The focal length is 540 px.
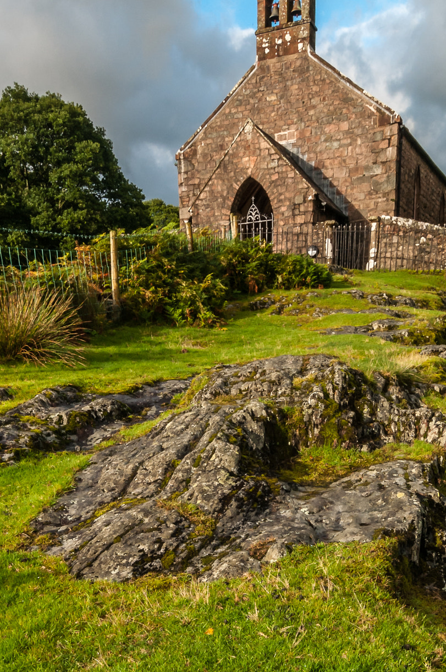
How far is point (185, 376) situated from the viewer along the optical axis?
1035 centimetres

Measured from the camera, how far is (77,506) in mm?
5845

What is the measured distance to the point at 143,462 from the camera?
6.15m

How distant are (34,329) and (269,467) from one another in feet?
23.8

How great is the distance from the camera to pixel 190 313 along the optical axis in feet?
53.1

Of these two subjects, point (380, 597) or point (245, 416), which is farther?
point (245, 416)

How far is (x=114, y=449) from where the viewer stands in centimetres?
711

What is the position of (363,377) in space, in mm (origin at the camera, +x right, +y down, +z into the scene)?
(1707, 520, 6921)

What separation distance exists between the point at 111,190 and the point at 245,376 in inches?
1429

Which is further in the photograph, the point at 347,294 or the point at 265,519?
the point at 347,294

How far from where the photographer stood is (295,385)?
6872 millimetres

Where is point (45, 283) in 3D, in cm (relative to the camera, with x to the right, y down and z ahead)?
(-432, -128, 1293)

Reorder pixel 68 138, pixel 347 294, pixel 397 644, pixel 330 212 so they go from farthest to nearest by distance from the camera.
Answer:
pixel 68 138 → pixel 330 212 → pixel 347 294 → pixel 397 644

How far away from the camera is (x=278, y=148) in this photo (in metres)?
25.9

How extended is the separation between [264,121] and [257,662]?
103 ft

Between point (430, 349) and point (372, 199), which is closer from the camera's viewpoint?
point (430, 349)

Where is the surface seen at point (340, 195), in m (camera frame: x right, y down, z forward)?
(5.98, -7.26, 29.60)

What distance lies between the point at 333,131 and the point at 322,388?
1020 inches

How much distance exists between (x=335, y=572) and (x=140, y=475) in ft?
8.36

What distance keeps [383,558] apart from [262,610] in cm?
109

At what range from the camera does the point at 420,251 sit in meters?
25.2

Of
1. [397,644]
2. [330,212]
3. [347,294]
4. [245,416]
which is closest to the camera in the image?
[397,644]

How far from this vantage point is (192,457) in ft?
18.9
